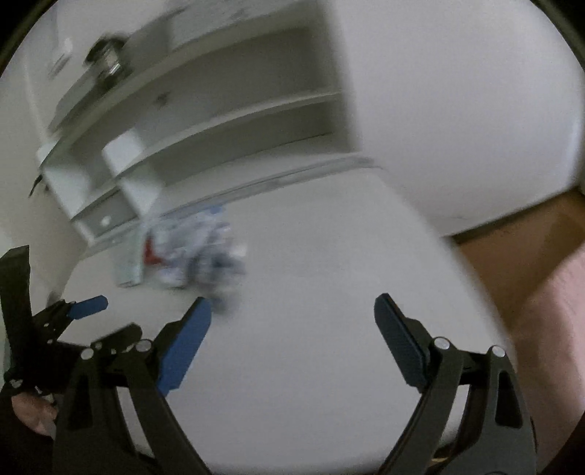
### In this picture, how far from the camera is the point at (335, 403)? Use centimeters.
13.1 cm

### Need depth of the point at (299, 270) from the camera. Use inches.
9.1 in

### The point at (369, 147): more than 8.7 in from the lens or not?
Yes

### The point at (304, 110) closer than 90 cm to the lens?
Yes

